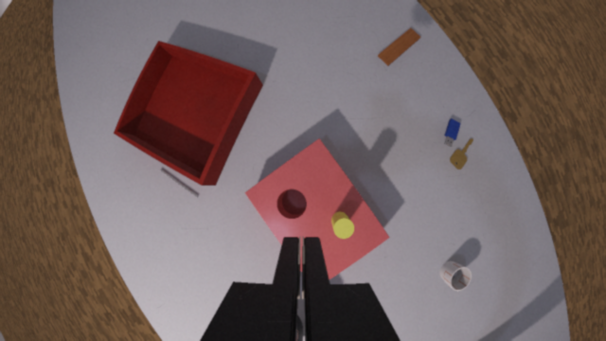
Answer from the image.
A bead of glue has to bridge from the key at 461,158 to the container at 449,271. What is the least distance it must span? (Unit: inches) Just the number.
5
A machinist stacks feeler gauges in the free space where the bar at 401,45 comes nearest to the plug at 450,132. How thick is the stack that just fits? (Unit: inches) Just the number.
5
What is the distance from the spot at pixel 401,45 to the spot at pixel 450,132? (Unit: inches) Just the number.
6
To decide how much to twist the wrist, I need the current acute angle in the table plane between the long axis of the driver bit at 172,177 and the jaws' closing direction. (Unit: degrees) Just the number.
30
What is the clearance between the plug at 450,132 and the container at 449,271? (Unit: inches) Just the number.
7
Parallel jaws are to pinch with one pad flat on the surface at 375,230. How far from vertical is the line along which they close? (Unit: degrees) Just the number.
0
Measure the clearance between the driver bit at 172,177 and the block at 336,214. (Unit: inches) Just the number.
3
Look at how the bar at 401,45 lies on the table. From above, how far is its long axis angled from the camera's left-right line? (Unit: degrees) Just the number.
43
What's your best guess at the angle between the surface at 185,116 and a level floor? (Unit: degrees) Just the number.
0
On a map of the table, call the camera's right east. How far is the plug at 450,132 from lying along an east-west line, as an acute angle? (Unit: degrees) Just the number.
67
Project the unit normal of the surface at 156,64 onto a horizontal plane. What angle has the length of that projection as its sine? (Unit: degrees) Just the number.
90
